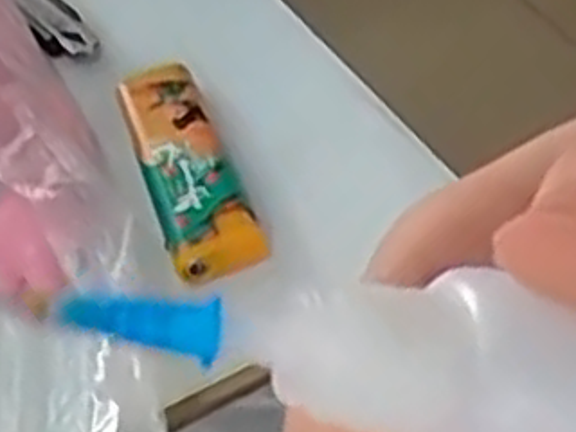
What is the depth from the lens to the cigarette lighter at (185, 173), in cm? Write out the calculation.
Edges: (145, 70), (230, 275)
Physical size across the line of sight: about 5.9 cm
Apparent size = sqrt((230 - 145)^2 + (275 - 70)^2) = 222 px
Focal length: about 1200 px
Distance = focal length * physical size / apparent size = 1200 * 5.9 / 222 = 31.9 cm
